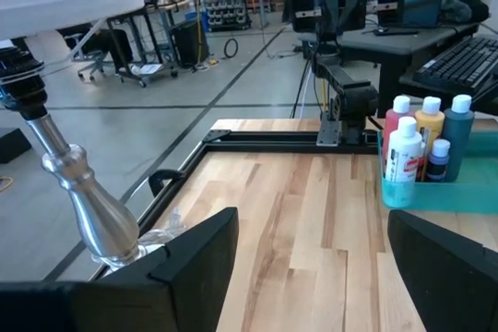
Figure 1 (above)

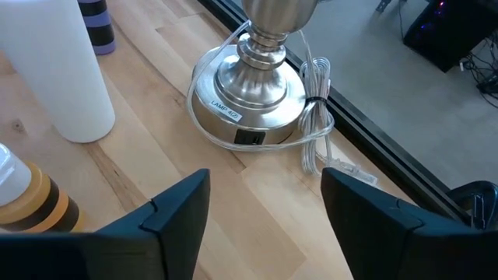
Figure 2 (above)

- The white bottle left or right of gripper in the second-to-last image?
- right
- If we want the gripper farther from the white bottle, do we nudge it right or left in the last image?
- right
